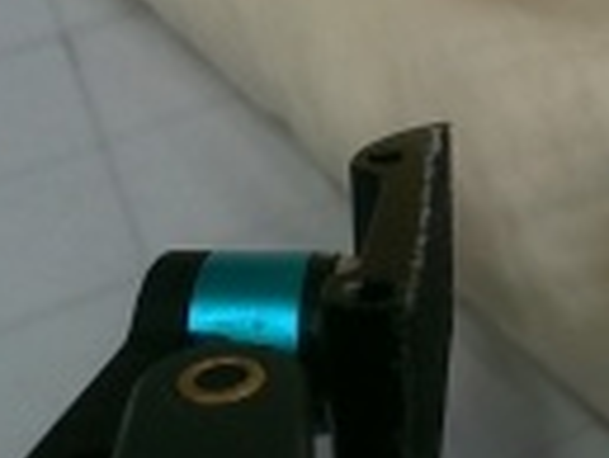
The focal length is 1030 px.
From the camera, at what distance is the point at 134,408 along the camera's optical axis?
70mm

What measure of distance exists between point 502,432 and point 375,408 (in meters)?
0.05

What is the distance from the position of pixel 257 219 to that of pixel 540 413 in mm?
42

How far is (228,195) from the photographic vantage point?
132mm

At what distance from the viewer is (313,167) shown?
4.86 inches

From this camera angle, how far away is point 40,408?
4.74 inches

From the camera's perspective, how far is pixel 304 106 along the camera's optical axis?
12.3 cm

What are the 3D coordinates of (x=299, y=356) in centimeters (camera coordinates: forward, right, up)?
(7.8, 0.0, -0.9)

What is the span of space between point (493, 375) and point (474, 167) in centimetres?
2.5

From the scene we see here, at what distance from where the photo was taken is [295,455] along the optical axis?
6.4cm

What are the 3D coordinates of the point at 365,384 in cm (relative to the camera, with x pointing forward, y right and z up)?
(7.3, 0.5, -1.1)

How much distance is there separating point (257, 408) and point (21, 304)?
66 millimetres

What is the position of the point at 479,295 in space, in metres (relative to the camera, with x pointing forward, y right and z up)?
(0.106, 0.018, -0.007)

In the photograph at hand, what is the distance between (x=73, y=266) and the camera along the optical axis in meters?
0.13

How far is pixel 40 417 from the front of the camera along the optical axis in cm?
12.0

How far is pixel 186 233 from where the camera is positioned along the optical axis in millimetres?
130
